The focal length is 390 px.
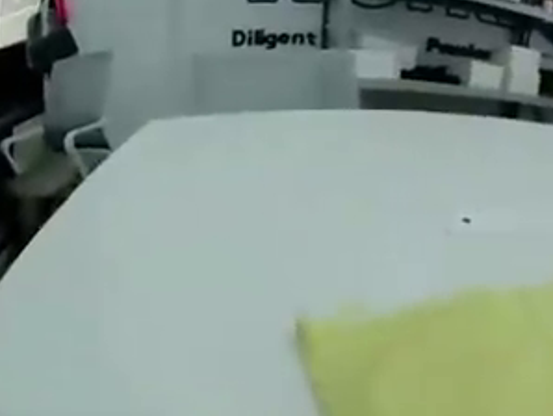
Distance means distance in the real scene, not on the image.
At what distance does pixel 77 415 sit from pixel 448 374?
0.224m

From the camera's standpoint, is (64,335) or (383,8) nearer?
(64,335)

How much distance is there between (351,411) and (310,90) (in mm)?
920

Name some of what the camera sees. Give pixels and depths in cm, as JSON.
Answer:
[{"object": "folded pale yellow garment", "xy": [526, 407], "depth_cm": 16.2}, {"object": "white table", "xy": [201, 259], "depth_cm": 33.6}]

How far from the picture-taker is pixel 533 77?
1.980 metres

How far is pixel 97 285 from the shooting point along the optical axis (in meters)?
0.310

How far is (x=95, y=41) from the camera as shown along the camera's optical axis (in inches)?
80.16

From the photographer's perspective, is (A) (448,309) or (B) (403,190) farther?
(B) (403,190)

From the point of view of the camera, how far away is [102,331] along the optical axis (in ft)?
0.843

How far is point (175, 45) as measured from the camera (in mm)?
2272

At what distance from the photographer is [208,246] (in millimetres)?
357

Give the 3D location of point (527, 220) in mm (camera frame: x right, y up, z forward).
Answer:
(278, -8, 376)

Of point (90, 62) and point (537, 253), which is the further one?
point (90, 62)

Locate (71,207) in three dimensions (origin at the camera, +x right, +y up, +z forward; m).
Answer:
(-0.273, 0.009, 0.469)

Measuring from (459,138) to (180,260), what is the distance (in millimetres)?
593

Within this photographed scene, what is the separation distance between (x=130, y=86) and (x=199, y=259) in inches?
88.57

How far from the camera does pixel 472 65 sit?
6.637 ft

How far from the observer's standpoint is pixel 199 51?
2.352m
